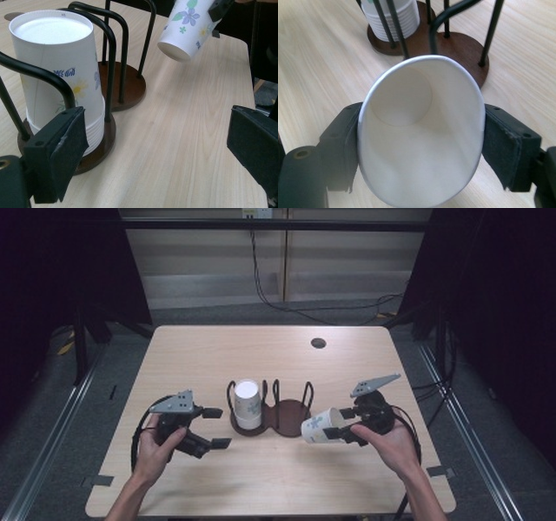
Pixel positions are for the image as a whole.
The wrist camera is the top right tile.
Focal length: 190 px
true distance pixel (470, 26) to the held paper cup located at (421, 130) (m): 0.192
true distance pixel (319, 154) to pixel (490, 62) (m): 0.229
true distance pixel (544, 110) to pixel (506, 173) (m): 0.162
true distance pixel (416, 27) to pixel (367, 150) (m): 0.228
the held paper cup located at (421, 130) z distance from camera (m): 0.151
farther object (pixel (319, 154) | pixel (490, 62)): pixel (490, 62)
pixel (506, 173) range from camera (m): 0.077
